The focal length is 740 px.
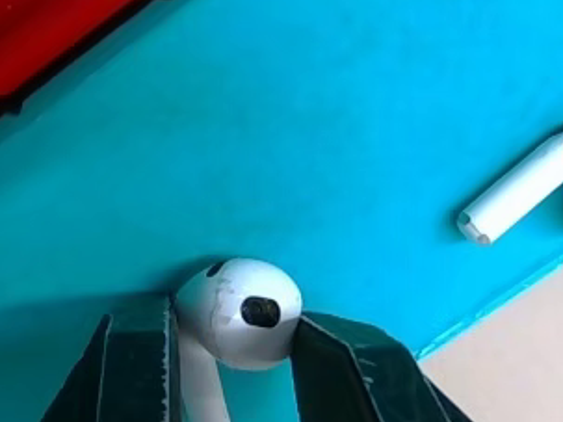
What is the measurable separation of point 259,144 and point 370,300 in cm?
2.9

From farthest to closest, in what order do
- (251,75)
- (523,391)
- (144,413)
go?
(523,391)
(251,75)
(144,413)

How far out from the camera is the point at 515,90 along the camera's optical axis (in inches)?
4.00

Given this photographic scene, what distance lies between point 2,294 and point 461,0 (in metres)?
0.07

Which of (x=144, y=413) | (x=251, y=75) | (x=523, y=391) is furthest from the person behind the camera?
(x=523, y=391)

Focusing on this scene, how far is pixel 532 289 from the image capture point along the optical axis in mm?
117

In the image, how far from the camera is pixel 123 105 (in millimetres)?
84

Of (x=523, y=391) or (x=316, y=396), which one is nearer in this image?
(x=316, y=396)

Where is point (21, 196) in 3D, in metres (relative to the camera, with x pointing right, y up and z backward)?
(-0.029, 0.002, -0.081)

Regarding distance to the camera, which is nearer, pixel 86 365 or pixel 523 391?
pixel 86 365

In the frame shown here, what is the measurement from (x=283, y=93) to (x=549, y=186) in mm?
38

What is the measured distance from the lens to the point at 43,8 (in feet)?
0.27

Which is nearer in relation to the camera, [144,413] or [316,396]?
[144,413]

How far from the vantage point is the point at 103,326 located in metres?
0.09

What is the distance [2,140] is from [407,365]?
1.98 inches

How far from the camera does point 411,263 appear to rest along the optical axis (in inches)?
4.16

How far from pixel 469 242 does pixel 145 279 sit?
0.150ft

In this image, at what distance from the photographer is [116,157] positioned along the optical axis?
8.6 centimetres

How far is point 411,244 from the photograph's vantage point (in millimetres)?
105

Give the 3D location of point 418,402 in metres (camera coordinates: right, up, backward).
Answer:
(0.014, -0.019, -0.074)

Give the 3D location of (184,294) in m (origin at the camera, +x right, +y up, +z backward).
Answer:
(-0.013, -0.011, -0.095)

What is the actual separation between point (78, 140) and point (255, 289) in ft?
0.09

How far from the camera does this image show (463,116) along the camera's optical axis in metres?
0.10
